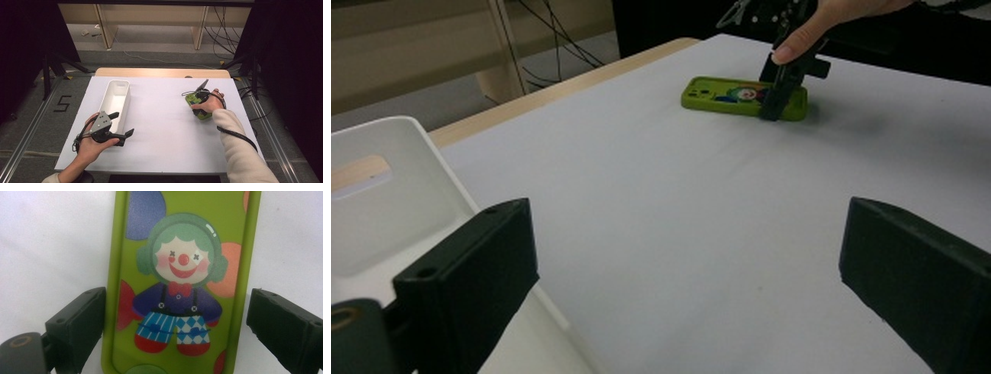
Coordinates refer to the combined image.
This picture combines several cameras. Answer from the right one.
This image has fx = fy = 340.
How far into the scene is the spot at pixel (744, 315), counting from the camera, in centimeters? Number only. 21.2
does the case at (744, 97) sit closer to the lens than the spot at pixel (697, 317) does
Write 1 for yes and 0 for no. 0
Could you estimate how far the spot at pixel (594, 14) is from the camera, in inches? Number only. 69.2
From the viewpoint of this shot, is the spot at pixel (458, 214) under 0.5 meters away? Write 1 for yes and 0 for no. 1
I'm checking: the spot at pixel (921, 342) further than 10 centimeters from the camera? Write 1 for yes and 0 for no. 0
